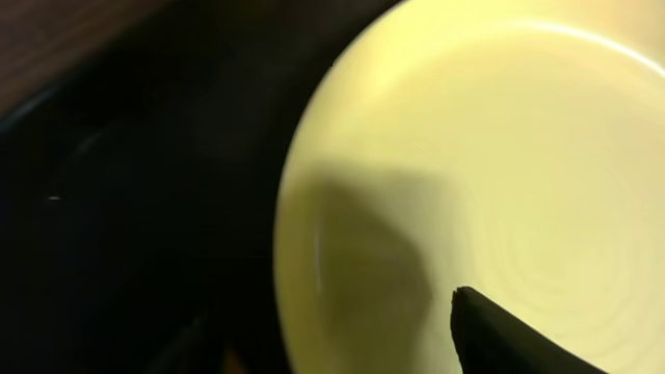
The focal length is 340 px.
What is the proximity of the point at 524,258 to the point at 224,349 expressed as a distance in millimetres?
100

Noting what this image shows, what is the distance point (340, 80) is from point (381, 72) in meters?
0.02

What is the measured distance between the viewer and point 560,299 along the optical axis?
4.34 inches

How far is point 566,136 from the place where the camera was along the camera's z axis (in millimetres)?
119

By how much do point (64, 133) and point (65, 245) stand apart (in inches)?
1.48

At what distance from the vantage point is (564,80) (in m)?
0.13

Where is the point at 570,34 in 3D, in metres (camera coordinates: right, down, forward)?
(0.093, -0.060, 0.132)

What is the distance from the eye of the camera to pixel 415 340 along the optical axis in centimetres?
10.8

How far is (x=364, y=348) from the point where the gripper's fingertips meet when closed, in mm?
23

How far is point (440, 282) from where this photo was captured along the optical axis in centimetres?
10.7

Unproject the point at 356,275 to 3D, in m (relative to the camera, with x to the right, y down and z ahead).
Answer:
(0.007, 0.028, 0.109)

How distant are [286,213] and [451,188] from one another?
5.5 centimetres

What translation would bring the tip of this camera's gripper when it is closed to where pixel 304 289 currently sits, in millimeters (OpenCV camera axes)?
(-8, -2, 10)

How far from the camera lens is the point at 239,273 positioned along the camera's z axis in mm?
108

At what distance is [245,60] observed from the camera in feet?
0.40

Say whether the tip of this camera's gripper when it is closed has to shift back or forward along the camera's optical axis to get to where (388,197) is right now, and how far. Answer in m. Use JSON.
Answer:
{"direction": "forward", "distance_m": 0.018}

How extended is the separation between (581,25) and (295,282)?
14.6 centimetres

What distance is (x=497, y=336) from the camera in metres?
0.07

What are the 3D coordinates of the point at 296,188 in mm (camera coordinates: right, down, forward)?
(-12, 0, 107)

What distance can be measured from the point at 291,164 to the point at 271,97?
3.0 cm

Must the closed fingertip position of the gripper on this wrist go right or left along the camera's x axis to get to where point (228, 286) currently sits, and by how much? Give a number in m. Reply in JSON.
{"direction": "left", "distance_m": 0.033}

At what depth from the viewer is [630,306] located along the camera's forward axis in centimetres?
11.3
